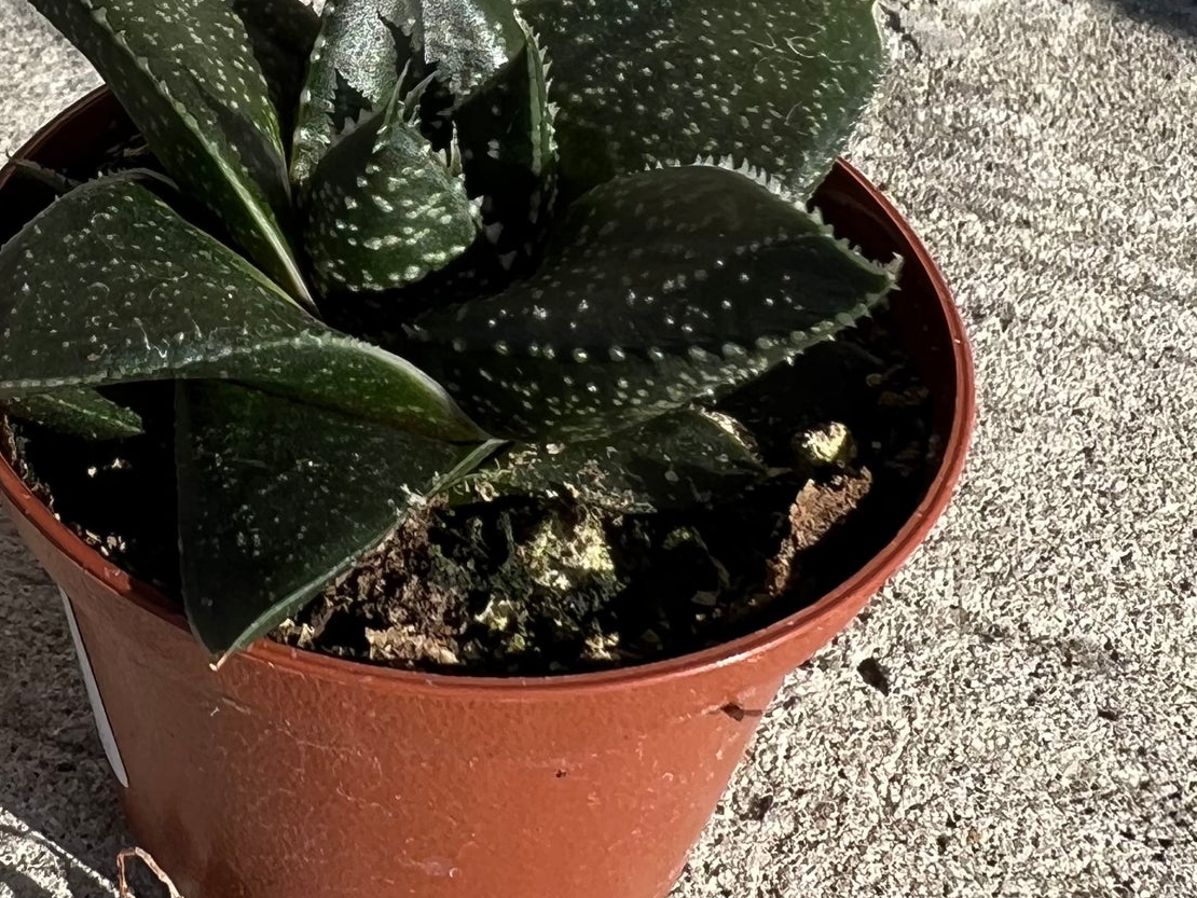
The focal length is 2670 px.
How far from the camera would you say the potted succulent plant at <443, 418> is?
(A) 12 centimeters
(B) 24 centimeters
B
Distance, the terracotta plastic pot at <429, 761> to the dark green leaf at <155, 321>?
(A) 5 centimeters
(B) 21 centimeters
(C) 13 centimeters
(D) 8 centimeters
A
